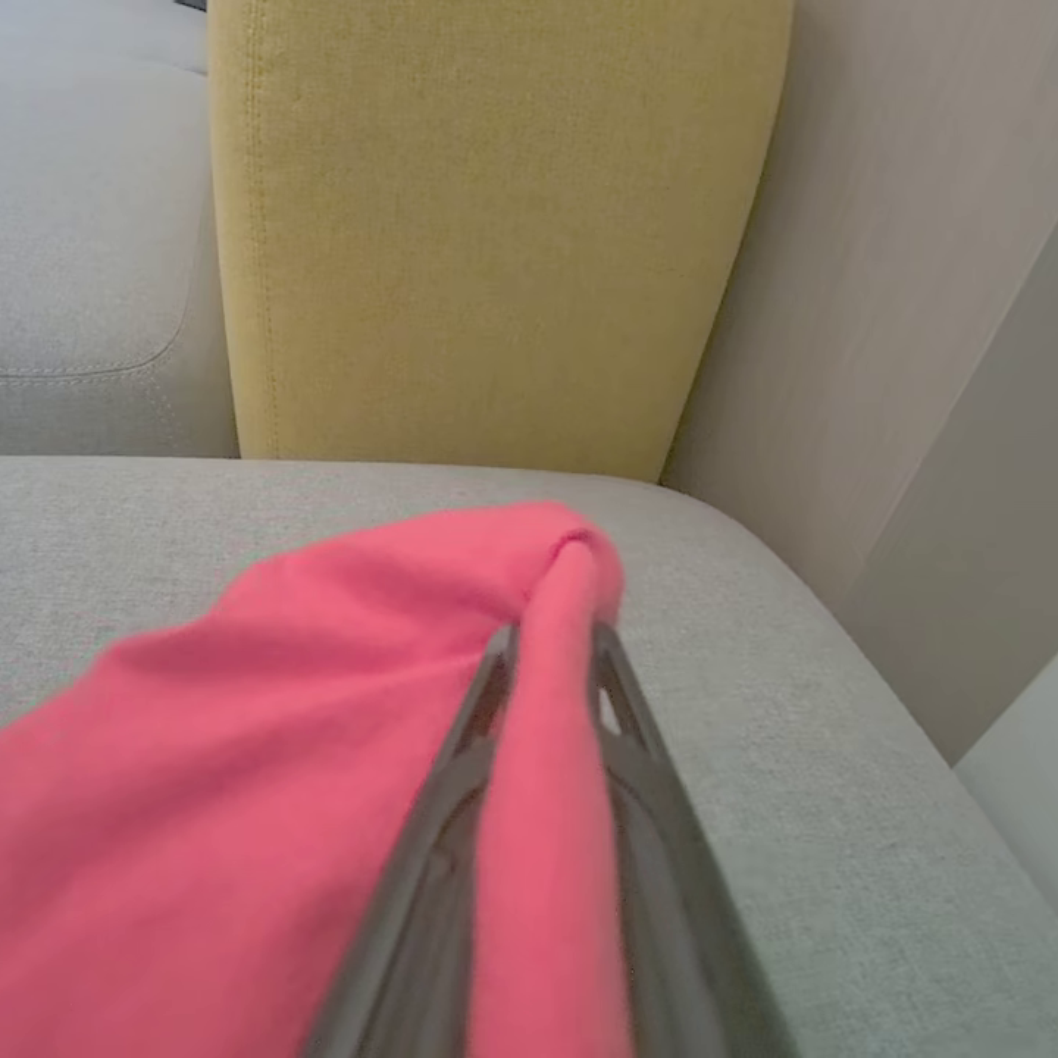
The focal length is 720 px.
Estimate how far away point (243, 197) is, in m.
0.377
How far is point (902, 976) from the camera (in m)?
0.201
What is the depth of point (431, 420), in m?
0.456
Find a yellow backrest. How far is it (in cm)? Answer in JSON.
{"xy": [488, 156], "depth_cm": 36.2}
